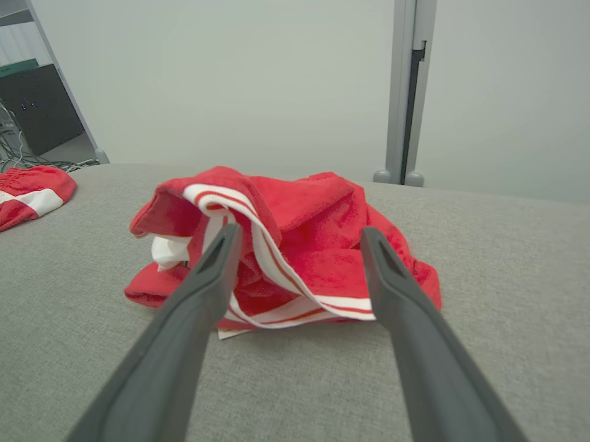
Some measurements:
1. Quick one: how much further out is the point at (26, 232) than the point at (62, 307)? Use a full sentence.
Depth-wise, the point at (26, 232) exceeds the point at (62, 307) by 11.9 cm.
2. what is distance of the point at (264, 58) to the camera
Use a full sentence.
The camera is separated from the point at (264, 58) by 64.1 cm.
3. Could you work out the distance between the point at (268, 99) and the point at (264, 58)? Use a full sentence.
The straight-line distance between the point at (268, 99) and the point at (264, 58) is 8.4 cm.
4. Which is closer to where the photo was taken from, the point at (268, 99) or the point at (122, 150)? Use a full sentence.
Between the point at (268, 99) and the point at (122, 150), the one that comes first in depth is the point at (268, 99).
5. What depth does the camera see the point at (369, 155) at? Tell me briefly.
The scene depth at the point at (369, 155) is 66.9 cm.
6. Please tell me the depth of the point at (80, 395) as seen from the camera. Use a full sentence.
From where the picture was taken, the point at (80, 395) is about 20.6 cm away.
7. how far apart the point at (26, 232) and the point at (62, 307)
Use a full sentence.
The direct distance between the point at (26, 232) and the point at (62, 307) works out to 19.5 cm.
